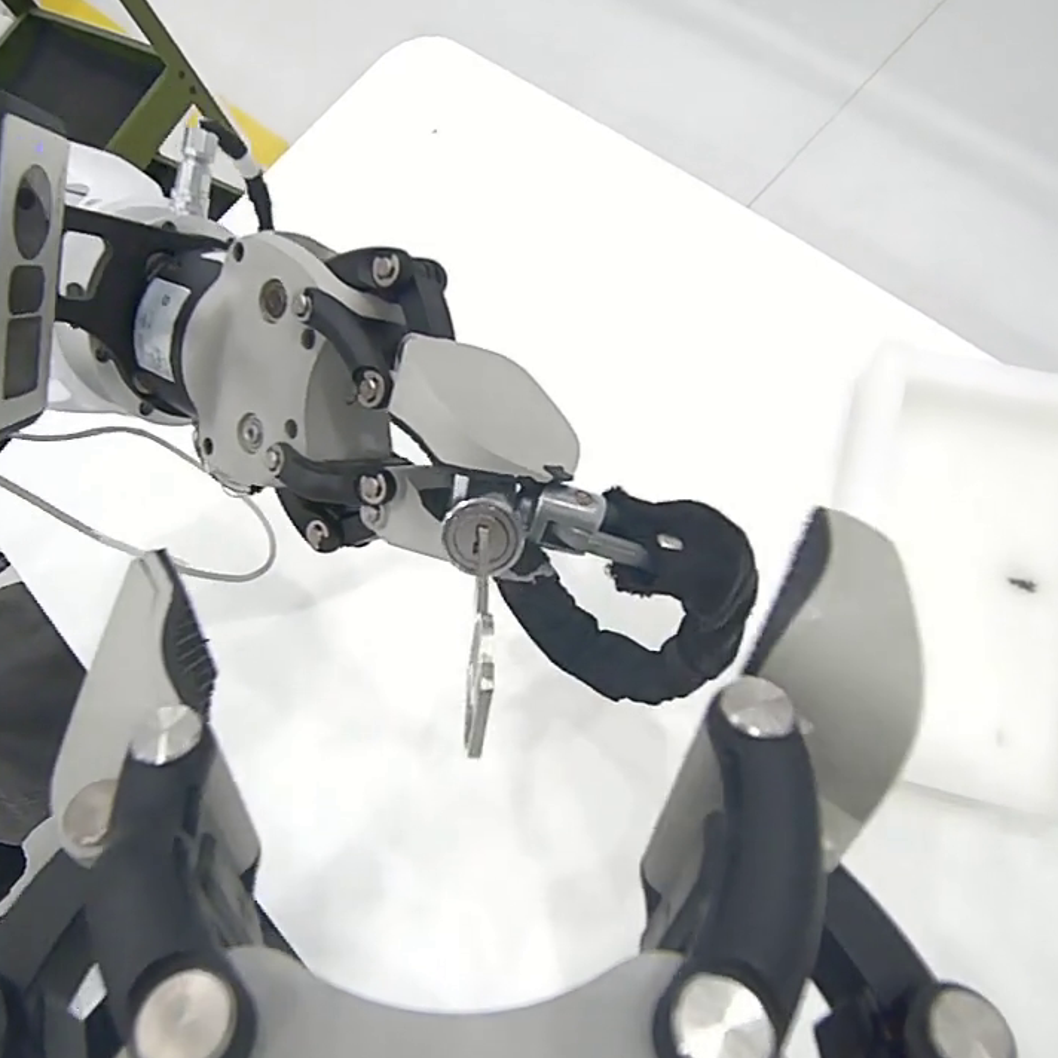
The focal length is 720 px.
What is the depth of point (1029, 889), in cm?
38.2
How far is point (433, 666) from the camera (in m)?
0.49
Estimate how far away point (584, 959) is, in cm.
42.7
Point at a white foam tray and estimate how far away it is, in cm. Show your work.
Position in the image: (1012, 488)
Opposite edges: (972, 798), (1011, 367)
Size in the image = sqrt((1011 - 972)**2 + (798 - 367)**2) = 433 px
True size ~ 25.4 cm
Distance from the camera = focal length * true size / size in the image = 720 * 25.4 / 433 = 42.2 cm
